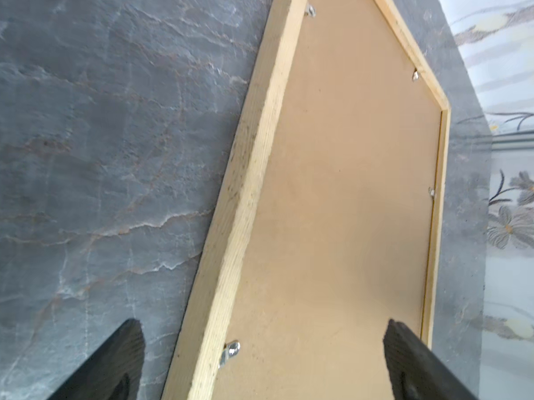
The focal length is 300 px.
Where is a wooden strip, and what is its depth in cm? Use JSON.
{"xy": [187, 393], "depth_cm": 13.9}
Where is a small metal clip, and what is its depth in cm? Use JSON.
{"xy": [232, 349], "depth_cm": 16.6}
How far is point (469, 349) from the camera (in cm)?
54.5
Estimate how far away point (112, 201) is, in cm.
13.3
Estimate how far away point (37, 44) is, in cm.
11.6
